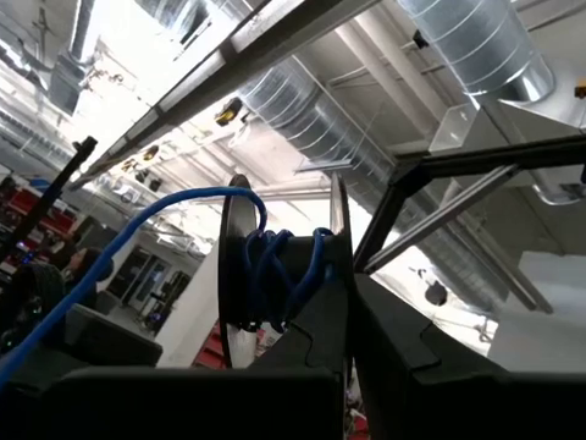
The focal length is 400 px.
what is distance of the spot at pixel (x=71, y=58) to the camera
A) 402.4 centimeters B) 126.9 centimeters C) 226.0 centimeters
A) 402.4 centimeters
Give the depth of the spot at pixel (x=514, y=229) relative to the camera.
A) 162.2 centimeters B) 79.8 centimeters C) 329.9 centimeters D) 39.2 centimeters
C) 329.9 centimeters
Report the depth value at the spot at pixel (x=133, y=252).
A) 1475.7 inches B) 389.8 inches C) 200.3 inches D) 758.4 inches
C) 200.3 inches
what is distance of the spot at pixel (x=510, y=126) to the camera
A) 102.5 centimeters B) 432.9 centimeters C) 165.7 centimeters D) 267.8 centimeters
C) 165.7 centimeters
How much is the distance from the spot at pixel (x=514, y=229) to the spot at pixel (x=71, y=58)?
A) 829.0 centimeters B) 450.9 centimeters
B) 450.9 centimeters
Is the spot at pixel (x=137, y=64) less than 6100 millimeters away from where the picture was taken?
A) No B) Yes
B) Yes
